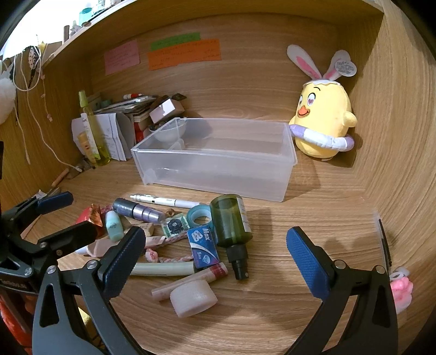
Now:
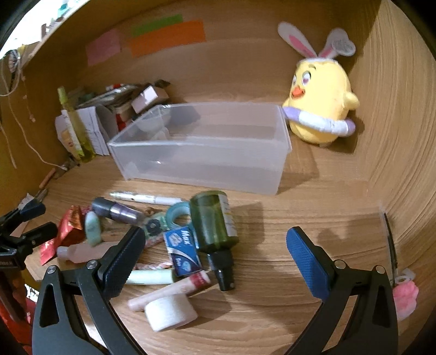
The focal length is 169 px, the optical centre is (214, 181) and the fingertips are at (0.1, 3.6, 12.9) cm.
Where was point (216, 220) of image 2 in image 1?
[233, 220]
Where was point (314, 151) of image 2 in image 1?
[316, 165]
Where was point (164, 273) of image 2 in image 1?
[185, 265]
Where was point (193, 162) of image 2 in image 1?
[211, 170]
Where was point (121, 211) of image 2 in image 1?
[144, 211]
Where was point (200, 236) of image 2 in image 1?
[219, 232]
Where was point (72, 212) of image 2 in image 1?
[92, 210]
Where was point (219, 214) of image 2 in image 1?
[236, 215]
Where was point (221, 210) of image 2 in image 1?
[239, 210]
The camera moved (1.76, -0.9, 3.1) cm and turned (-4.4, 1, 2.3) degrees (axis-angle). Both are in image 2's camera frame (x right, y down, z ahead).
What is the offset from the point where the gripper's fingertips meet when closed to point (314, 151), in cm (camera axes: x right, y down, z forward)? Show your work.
In image 1: (316, 165)
Lens distortion: too large to triangulate
Depth by eye ≈ 27.8 cm
Right of the camera ≈ 19.0 cm
Down from the camera ≈ -5.6 cm
Offset = (right, down, depth) - fingertips = (19.0, -5.6, 27.8) - (0.1, 3.6, 12.9) = (18.9, -9.2, 14.9) cm
Is that point where the fingertips would close? no
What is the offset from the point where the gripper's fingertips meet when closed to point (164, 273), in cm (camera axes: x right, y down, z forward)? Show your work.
In image 1: (185, 265)
Lens distortion: too large to triangulate
Depth by eye ≈ 13.7 cm
Right of the camera ≈ -4.7 cm
Down from the camera ≈ 8.6 cm
Offset = (right, down, depth) - fingertips = (-4.7, 8.6, 13.7) - (0.1, 3.6, 12.9) = (-4.8, 5.0, 0.8) cm
Is that point where the fingertips would close? no
